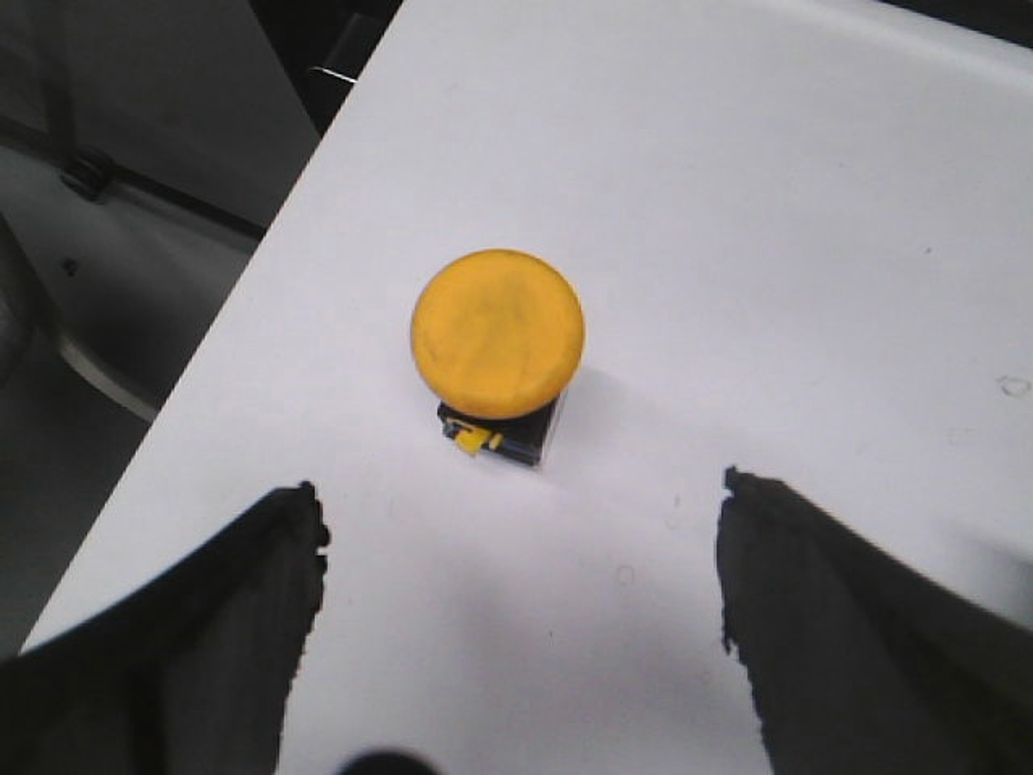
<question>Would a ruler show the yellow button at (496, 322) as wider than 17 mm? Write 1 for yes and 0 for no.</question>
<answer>1</answer>
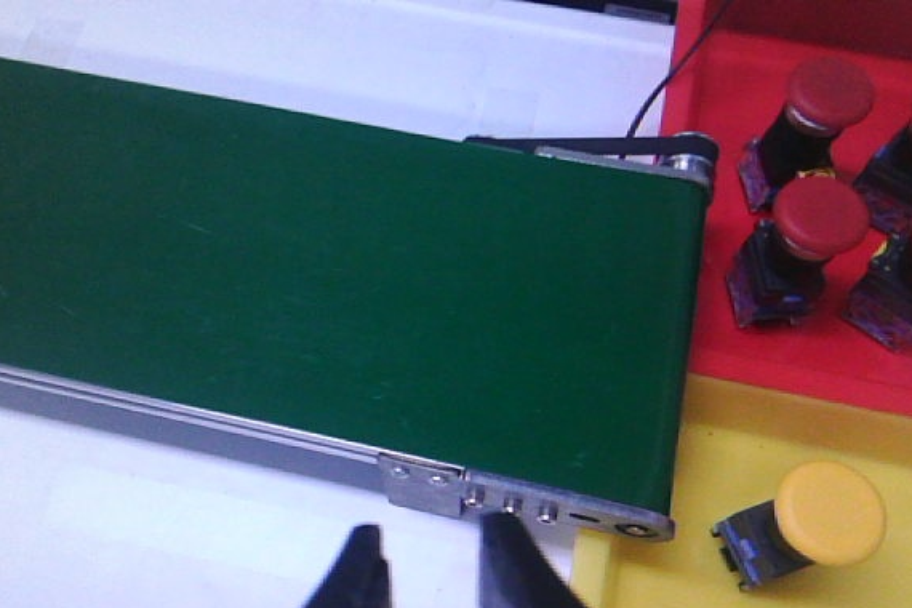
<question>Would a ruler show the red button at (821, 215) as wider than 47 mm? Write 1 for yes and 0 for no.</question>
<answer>0</answer>
